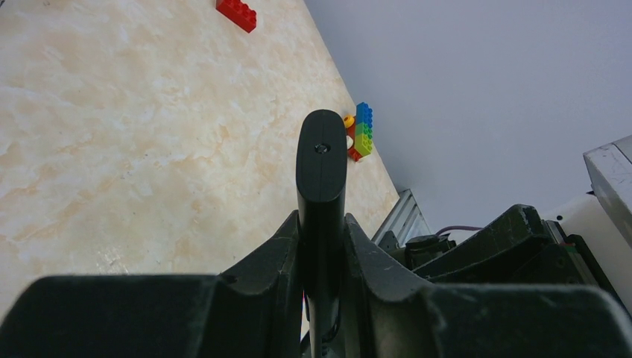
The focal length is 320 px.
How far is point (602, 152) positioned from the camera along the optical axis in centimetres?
12.0

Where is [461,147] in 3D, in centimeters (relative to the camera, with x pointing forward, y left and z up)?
(75.9, -33.2, 7.5)

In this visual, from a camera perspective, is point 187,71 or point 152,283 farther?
point 187,71

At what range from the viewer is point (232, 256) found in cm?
36.3

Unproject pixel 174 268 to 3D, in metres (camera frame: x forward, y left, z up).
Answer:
(0.308, 0.142, -0.086)

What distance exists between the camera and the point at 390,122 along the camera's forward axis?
2.680 feet

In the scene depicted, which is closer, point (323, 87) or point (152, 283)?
point (152, 283)

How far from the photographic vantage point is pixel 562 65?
620mm

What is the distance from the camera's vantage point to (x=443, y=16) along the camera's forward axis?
0.686 meters

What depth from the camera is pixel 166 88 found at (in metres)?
0.369

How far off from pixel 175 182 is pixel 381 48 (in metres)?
0.610

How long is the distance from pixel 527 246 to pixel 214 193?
31.3 cm

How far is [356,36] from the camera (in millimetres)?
785

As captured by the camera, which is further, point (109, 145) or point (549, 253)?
point (109, 145)

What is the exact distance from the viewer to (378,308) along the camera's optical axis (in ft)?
0.198

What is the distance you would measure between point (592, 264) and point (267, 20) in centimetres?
59.9

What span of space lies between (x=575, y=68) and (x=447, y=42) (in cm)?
24.6

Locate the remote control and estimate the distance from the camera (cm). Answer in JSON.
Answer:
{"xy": [322, 172], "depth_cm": 9.8}
